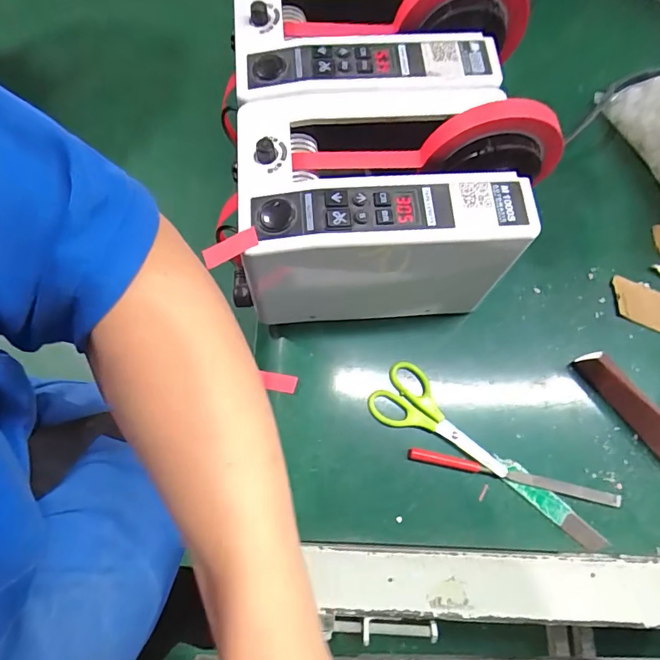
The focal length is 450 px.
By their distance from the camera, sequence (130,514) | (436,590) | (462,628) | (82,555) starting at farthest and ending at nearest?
(462,628) > (436,590) > (130,514) > (82,555)

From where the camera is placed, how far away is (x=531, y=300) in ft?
1.473

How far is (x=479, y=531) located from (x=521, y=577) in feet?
0.146

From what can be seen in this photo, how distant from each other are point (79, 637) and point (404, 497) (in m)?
0.250

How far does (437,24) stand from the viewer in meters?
0.382

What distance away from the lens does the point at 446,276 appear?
13.95 inches

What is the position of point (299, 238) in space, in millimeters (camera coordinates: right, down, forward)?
(-20, -60, 299)

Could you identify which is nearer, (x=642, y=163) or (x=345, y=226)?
(x=345, y=226)

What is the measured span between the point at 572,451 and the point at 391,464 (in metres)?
0.166

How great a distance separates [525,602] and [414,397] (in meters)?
0.183

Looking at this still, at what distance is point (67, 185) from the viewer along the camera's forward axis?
161 mm

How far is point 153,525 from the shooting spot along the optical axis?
1.120ft

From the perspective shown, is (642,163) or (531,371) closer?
(531,371)

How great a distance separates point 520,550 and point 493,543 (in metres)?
0.024

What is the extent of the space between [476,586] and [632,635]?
6.96 inches

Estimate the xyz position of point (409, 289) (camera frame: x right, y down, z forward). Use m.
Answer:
(0.066, -0.034, 0.374)

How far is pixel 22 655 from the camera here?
255mm

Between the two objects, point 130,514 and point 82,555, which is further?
point 130,514

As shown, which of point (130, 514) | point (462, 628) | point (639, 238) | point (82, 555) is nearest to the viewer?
point (82, 555)

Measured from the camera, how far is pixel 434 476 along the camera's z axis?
393 millimetres

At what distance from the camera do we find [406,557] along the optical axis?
37.1 centimetres

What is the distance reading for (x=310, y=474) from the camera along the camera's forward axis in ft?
1.302

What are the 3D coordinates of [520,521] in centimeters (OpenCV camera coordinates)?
(16.4, 16.5, 38.8)
